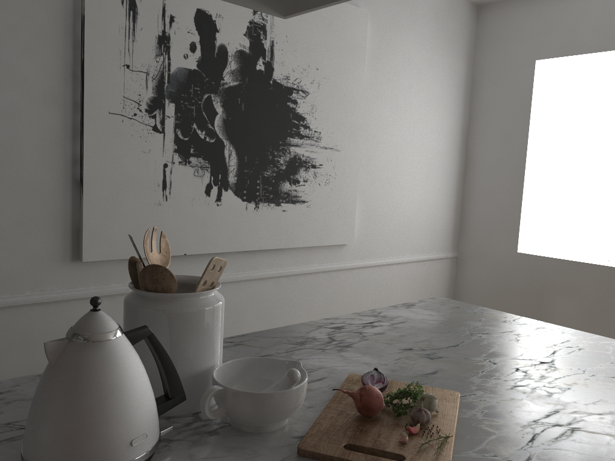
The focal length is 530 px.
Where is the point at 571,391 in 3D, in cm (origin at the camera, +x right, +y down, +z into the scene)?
(54, 33, 109)

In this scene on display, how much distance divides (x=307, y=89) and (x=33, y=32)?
1286 mm

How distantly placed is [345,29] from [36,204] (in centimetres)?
180

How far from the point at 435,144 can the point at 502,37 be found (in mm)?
868

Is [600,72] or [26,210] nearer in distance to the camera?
[26,210]

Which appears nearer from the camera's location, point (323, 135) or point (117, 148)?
point (117, 148)

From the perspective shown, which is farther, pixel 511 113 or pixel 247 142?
pixel 511 113

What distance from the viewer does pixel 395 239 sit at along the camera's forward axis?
11.3 feet

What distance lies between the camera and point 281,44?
8.57 ft

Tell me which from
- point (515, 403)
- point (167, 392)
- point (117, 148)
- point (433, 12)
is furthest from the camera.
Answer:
point (433, 12)

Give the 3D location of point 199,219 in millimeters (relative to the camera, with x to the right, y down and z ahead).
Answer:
(-491, -51, 2423)

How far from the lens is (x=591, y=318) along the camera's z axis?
324 centimetres

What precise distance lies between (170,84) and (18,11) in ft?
1.96

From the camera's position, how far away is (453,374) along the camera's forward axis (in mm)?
1153

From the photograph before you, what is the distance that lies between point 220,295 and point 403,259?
2.66 meters

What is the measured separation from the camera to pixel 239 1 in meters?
1.11

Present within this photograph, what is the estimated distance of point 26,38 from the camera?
1.92m

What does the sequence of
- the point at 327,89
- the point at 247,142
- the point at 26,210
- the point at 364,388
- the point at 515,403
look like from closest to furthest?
the point at 364,388, the point at 515,403, the point at 26,210, the point at 247,142, the point at 327,89

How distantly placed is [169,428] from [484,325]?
1.06 metres

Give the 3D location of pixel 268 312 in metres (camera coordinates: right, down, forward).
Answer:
(-0.21, 0.43, 2.80)

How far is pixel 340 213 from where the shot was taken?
302 cm

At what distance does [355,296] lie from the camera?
3.24m

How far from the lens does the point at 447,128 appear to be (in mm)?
3669
